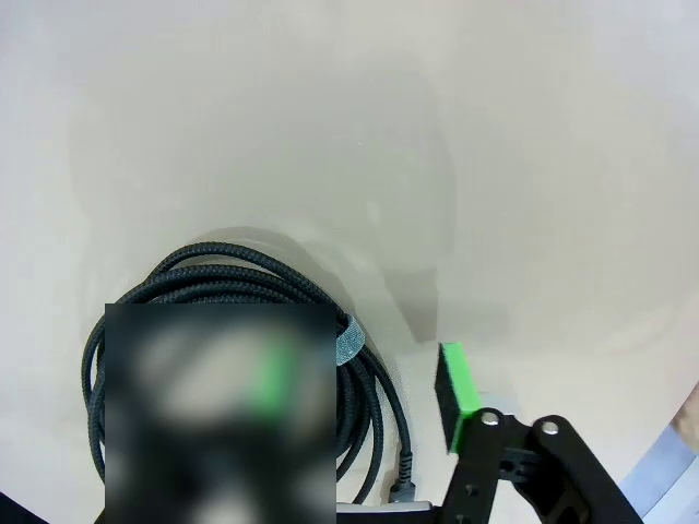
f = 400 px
Of the two, the point at column 606, row 237 and the braided coil @ column 220, row 268, which one is farther back?
The point at column 606, row 237
How far away from the viewer does the point at column 143, row 304 sit in meters?
0.130 m
If I'm looking through this camera, how far away is the point at column 564, row 412 in meters?
0.189 m
Of the point at column 533, row 23 and the point at column 70, row 423, which one is farther from the camera?
The point at column 70, row 423
Determine the distance from the point at column 564, row 412 to the braided coil @ column 220, row 268. Give it in meters.
0.192 m
How far does the camera sit from the point at column 399, row 354 in meters?
0.165 m
From the camera, how far is the point at column 497, row 249 in meters?
0.156 m
If you measured straight from the point at column 533, row 23 to the point at column 70, row 423 with a ruler, what would you get in meters?
0.291 m
